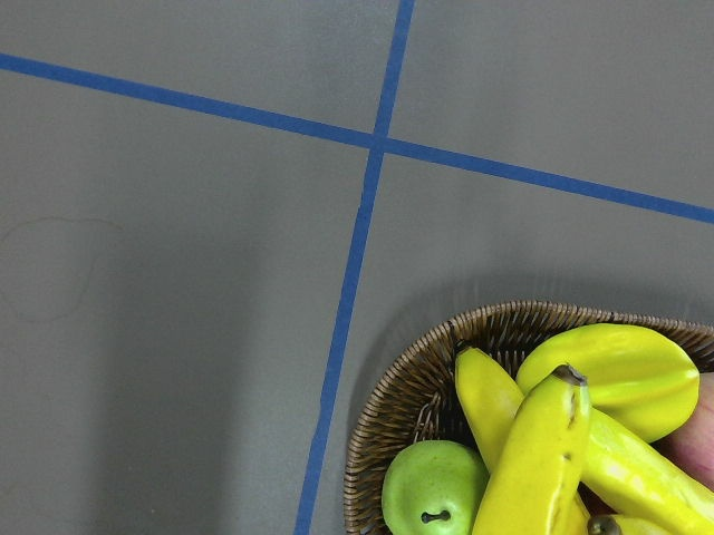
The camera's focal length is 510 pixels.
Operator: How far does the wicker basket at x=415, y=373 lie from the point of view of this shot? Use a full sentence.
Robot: The camera's distance to the wicker basket at x=415, y=373 comes out to 32.7 centimeters.
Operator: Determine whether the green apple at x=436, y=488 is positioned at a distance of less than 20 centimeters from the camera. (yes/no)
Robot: No
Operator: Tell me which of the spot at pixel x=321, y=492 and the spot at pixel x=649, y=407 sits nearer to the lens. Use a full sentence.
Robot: Comparing the spot at pixel x=321, y=492 with the spot at pixel x=649, y=407, the nearer to the camera is the spot at pixel x=649, y=407.
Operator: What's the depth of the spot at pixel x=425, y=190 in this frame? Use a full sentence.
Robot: The photo places the spot at pixel x=425, y=190 at a depth of 35.2 centimeters.
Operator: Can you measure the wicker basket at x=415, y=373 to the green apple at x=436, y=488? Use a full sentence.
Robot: The straight-line distance between the wicker basket at x=415, y=373 and the green apple at x=436, y=488 is 7.2 centimeters.
